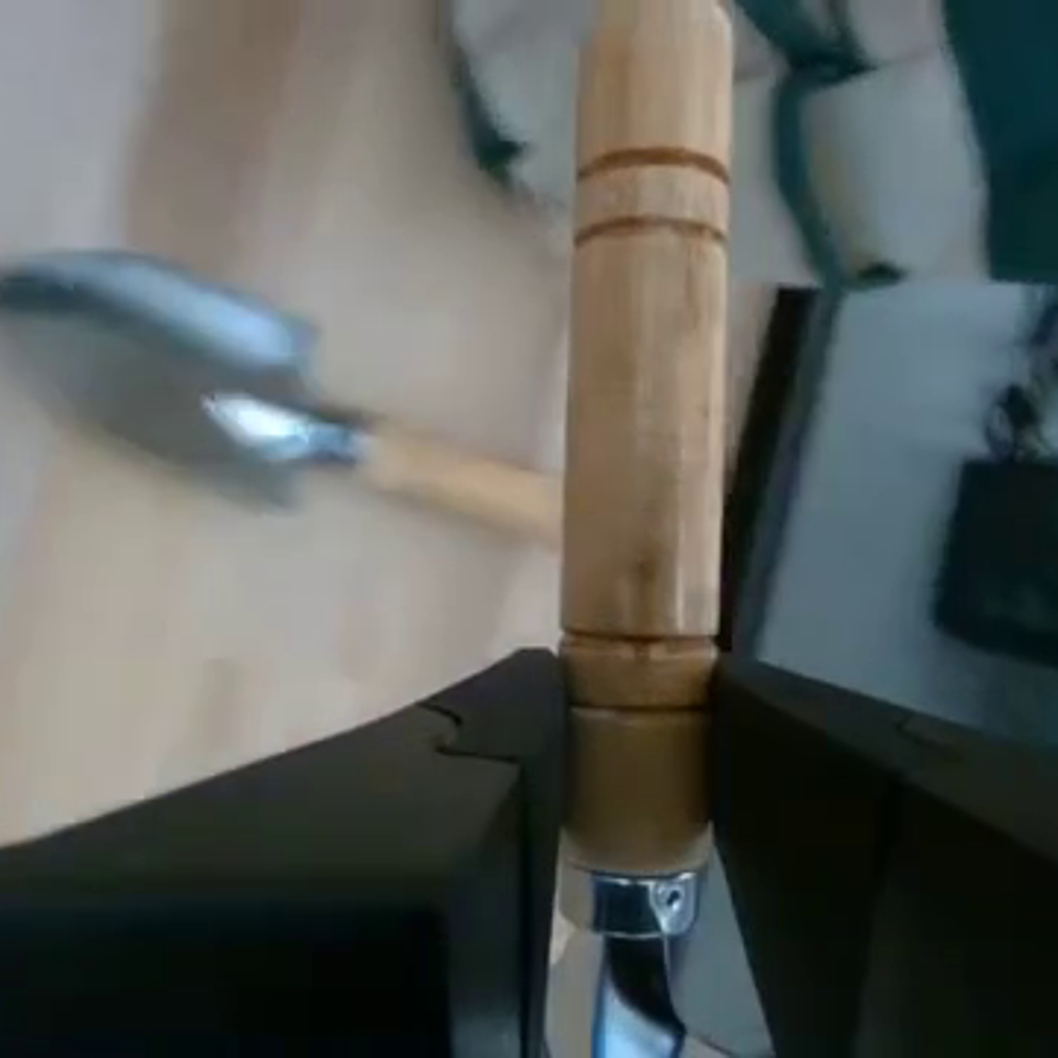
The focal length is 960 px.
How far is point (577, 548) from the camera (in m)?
0.094
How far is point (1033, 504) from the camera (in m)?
2.568
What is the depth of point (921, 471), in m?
2.491
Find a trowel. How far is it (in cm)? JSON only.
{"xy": [163, 351], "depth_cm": 19.4}
